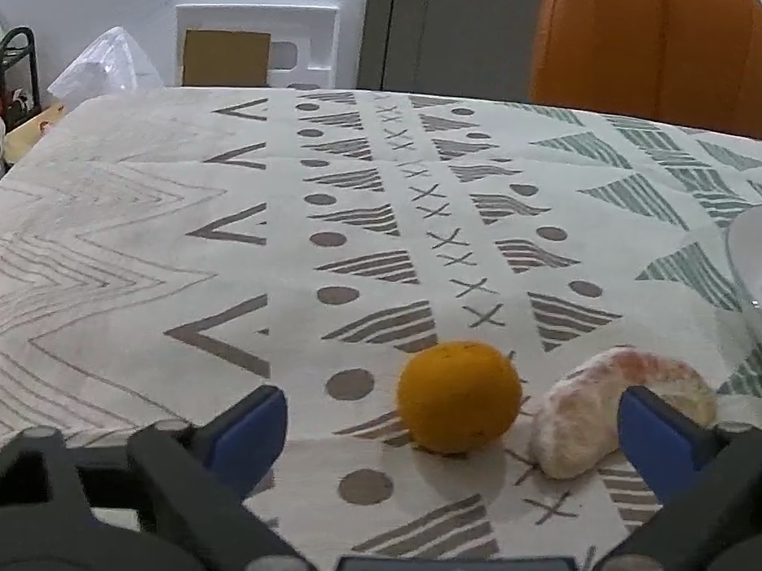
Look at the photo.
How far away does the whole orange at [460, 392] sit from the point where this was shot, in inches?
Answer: around 7.7 inches
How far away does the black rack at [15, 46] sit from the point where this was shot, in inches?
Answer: around 52.3 inches
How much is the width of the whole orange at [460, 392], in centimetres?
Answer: around 4.2 centimetres
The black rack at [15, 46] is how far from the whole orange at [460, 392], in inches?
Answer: around 71.4 inches
